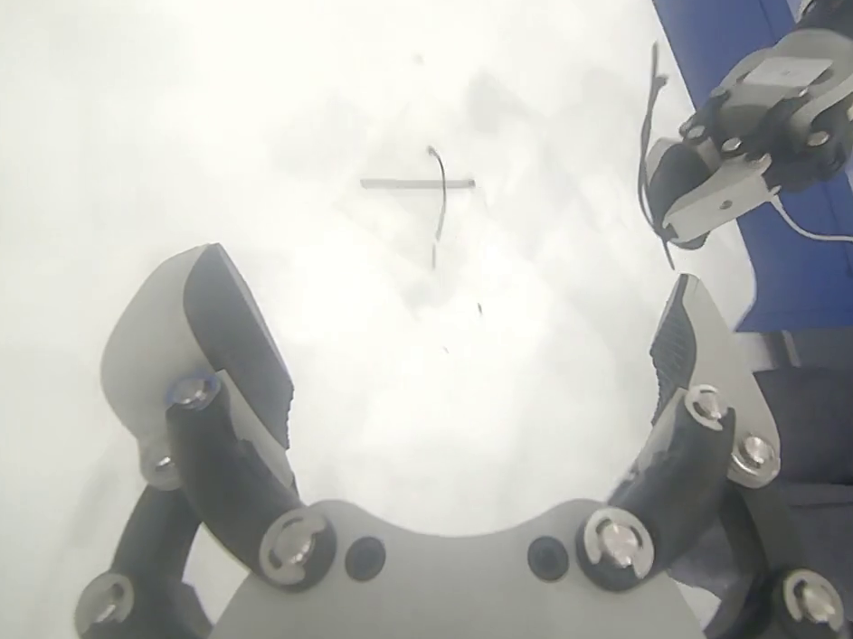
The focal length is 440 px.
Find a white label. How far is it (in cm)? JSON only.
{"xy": [774, 71], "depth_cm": 21.8}
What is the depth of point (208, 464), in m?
0.067
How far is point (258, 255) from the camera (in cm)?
25.4
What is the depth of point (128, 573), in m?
0.064
